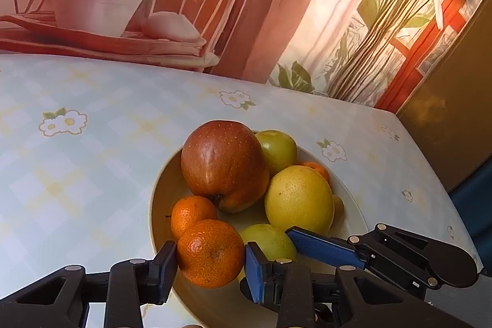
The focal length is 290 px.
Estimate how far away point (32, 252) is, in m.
0.17
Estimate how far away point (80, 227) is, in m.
0.19
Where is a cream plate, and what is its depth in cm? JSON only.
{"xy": [162, 188], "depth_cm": 20.3}
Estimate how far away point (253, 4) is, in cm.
38.9
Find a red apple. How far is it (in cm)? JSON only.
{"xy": [223, 165], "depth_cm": 19.8}
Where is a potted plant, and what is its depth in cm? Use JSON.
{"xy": [98, 4], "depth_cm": 34.0}
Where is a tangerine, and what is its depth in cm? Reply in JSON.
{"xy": [211, 253], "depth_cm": 13.8}
